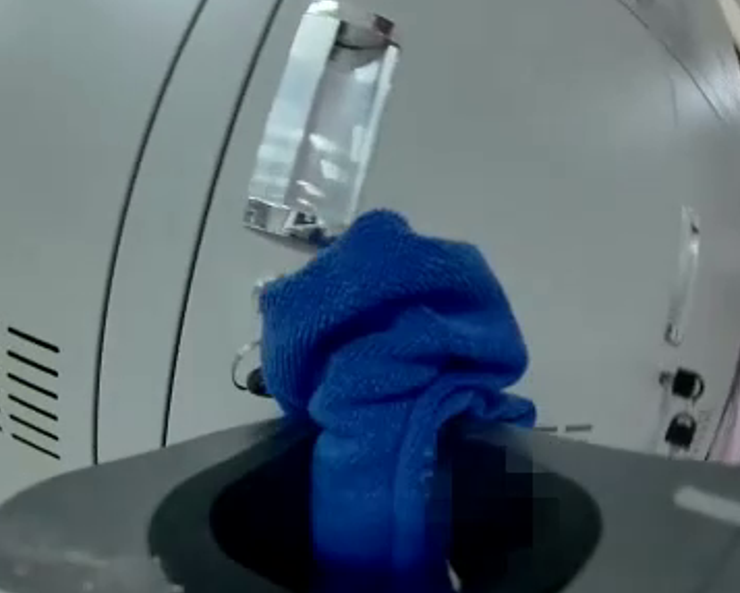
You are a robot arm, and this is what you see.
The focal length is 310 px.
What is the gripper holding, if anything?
It is holding a blue cloth.
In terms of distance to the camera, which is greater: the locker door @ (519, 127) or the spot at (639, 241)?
The spot at (639, 241), I'd say.
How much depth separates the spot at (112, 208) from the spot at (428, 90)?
1 inch, approximately.
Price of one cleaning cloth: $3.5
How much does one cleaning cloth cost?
$3.5
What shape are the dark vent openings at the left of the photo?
They are thin, slanted slots.
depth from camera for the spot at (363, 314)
It's roughly 3 inches from the lens.
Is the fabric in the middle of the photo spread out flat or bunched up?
The fabric is bunched up.
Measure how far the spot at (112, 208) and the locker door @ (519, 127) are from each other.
roughly 7 inches
